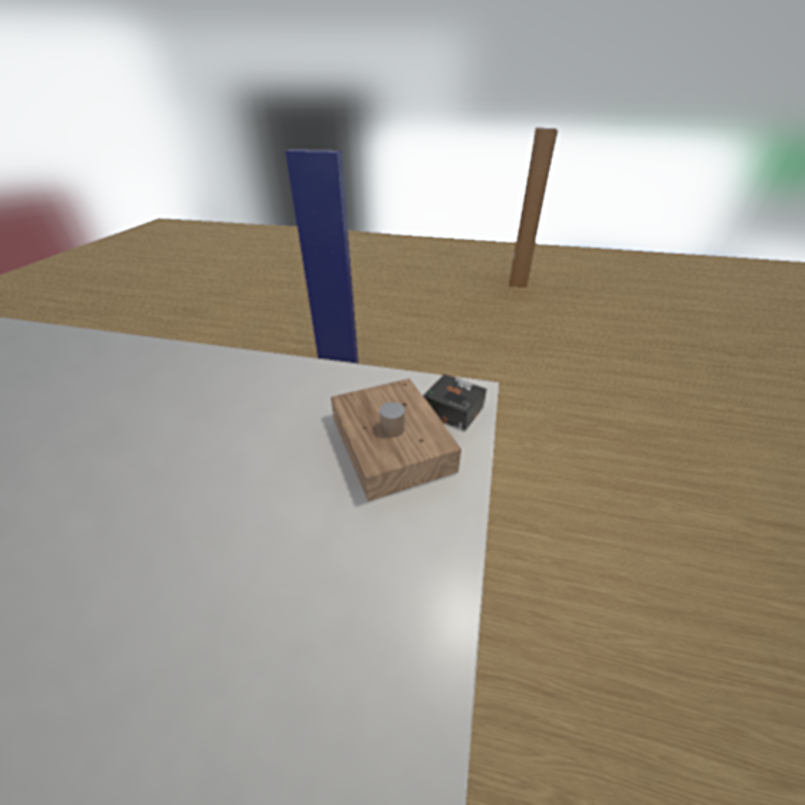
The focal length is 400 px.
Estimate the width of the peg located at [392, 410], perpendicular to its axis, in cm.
3.9 centimetres
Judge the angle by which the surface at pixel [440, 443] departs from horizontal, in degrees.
0°
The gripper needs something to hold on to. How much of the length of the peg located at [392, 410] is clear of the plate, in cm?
4.1 centimetres
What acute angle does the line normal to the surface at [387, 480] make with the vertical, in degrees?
90°
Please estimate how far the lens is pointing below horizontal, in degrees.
39°
